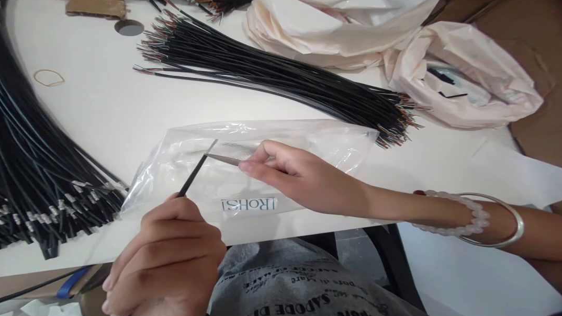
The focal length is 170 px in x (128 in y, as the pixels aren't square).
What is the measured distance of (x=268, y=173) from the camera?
139 millimetres

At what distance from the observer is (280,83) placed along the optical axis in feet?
1.009

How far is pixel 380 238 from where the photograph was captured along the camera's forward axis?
43.1cm

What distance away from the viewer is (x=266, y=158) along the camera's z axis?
0.162m

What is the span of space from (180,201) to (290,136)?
14.1 cm

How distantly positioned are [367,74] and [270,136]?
0.359 metres

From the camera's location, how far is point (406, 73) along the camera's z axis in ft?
1.179

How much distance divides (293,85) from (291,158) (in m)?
0.248

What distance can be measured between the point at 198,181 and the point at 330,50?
0.363 meters

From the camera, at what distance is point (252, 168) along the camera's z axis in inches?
5.62

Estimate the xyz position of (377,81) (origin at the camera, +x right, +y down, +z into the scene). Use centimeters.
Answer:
(20.7, -22.1, 40.7)

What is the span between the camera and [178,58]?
26.9 centimetres

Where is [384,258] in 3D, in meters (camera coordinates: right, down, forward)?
(0.242, 0.316, 0.434)

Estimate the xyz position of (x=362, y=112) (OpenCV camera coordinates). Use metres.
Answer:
(0.148, -0.112, 0.343)

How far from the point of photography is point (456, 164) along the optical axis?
398mm

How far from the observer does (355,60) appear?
0.366m
